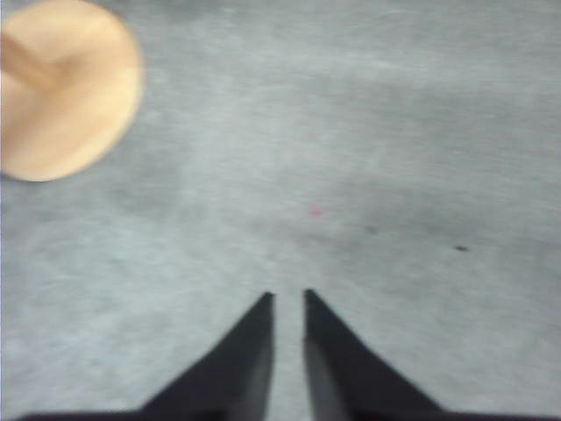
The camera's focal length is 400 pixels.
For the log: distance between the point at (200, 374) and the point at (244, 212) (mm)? 192 mm
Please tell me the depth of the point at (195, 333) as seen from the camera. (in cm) 25.6 cm
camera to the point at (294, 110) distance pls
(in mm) 277 mm
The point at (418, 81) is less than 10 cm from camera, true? No
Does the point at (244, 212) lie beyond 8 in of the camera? Yes
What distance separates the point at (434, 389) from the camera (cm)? 22.5 cm
